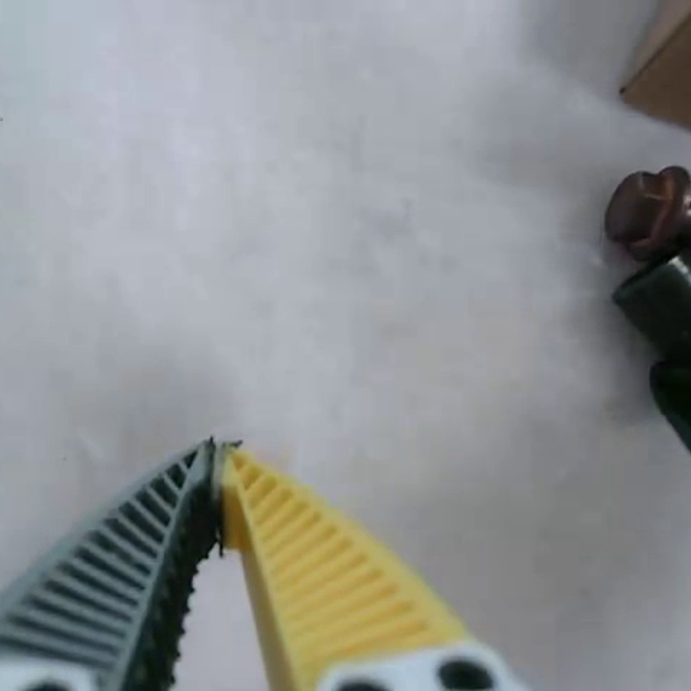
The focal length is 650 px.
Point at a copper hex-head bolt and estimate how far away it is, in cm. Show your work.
Position in the image: (654, 216)
Edge pixels: (654, 174), (665, 253)
Apparent size = √((665 - 654)² + (253 - 174)²) = 80 px
Physical size ≈ 1.8 cm
Distance from the camera = focal length · physical size / apparent size = 650 · 1.8 / 80 = 14.6 cm
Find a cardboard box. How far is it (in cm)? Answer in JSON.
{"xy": [670, 85], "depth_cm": 14.9}
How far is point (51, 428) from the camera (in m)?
0.160
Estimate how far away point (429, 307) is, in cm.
15.7
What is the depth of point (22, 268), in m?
0.167
